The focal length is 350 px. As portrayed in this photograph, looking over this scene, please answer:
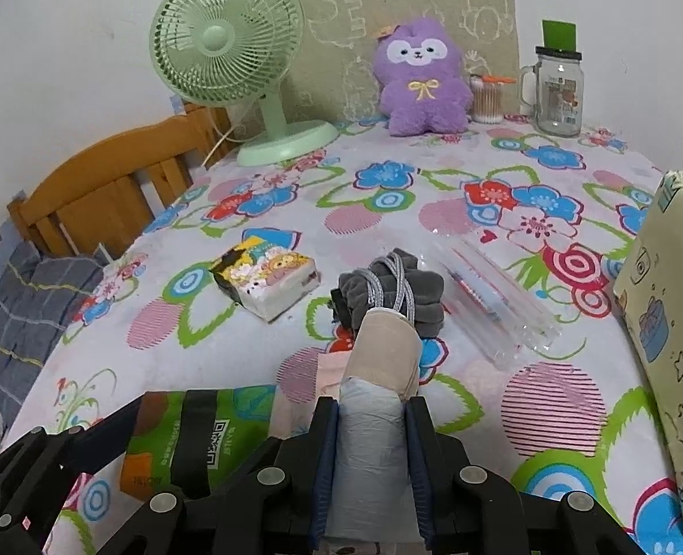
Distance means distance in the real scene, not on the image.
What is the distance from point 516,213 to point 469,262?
10.4cm

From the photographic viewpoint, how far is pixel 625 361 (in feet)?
0.48

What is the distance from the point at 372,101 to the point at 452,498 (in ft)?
2.14

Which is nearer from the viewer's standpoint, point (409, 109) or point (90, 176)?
point (409, 109)

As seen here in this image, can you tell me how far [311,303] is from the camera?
240mm

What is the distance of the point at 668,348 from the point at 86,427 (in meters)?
0.36

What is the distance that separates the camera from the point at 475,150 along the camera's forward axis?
40.7 cm

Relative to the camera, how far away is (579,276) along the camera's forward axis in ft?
0.68

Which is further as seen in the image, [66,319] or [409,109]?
[66,319]

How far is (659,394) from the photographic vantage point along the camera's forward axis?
0.12 m

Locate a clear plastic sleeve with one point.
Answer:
(493, 299)

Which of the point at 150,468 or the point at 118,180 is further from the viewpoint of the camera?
the point at 118,180

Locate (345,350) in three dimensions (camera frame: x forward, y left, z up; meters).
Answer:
(0.200, -0.002, -0.042)

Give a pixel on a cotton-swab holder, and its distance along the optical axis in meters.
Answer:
[486, 98], 0.481 meters

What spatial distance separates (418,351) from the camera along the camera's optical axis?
0.14 m

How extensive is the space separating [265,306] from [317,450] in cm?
14.7

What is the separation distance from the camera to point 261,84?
42.5cm

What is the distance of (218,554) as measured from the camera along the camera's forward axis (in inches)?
1.91

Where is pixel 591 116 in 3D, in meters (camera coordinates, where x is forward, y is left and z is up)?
(0.503, -0.464, 0.329)
